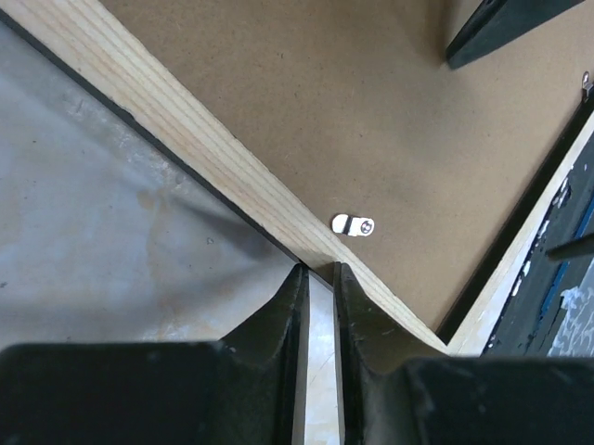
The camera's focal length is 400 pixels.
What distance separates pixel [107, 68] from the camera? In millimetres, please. 94
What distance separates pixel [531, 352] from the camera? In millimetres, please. 331
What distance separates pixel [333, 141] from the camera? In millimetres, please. 144
